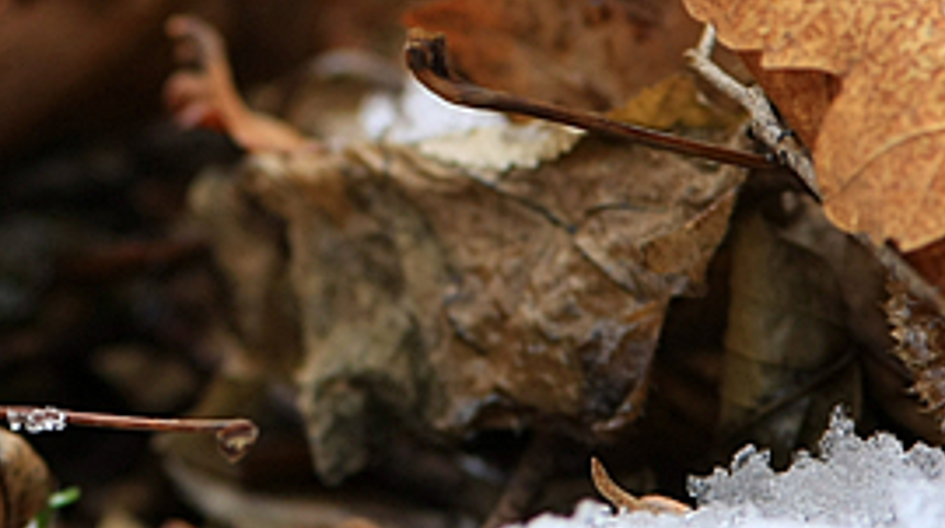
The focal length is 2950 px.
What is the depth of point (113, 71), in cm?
28.3
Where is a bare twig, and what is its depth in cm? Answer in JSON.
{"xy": [516, 106], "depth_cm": 21.9}
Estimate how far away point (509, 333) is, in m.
0.232
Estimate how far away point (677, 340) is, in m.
0.231
